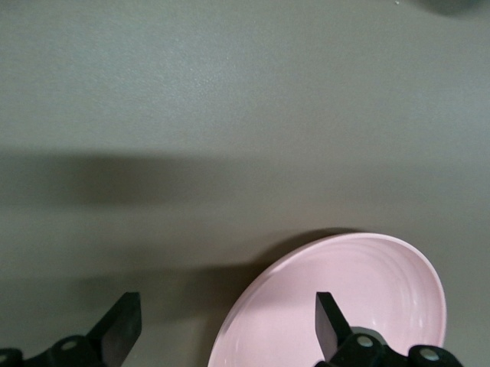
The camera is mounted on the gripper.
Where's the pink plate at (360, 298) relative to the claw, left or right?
right
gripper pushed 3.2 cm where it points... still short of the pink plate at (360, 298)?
yes
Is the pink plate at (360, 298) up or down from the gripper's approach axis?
down
